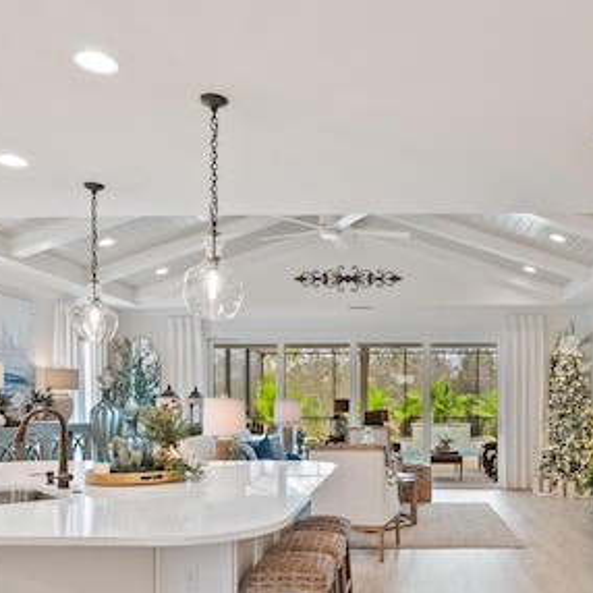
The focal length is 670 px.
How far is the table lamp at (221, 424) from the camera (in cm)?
365.6
